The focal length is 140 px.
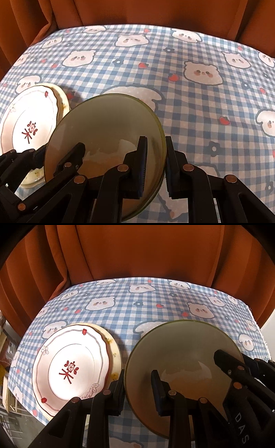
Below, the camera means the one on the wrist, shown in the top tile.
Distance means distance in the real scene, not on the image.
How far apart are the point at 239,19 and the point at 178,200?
52.1 centimetres

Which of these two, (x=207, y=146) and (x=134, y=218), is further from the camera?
(x=207, y=146)

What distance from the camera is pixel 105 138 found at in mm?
146

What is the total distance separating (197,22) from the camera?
0.361m

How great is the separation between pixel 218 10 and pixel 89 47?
0.416 meters

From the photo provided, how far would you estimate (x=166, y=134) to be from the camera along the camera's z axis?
225mm

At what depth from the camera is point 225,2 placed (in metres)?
0.257

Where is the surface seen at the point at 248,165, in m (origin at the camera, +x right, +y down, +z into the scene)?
(0.194, 0.101, 0.179)

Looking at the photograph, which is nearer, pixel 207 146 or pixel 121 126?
pixel 121 126

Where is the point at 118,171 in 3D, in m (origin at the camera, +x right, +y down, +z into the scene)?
(-0.011, 0.035, 0.075)

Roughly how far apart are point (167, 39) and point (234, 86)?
240 millimetres

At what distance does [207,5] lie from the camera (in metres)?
0.294

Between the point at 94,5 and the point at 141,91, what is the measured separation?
0.394 meters

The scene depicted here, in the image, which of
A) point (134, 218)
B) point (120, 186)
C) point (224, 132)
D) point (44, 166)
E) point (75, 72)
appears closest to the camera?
point (120, 186)

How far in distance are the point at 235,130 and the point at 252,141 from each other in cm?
4.7

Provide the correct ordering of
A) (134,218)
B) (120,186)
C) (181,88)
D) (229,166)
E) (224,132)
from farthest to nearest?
(181,88) → (224,132) → (229,166) → (134,218) → (120,186)

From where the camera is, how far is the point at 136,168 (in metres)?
0.080

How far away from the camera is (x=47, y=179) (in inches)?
4.04

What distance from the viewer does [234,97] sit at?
0.257 metres

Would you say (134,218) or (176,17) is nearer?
(134,218)

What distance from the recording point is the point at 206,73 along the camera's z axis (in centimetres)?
29.6

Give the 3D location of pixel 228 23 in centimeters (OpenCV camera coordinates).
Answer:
(28.8, -29.0, 31.8)

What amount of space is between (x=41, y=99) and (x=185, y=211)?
0.311 m
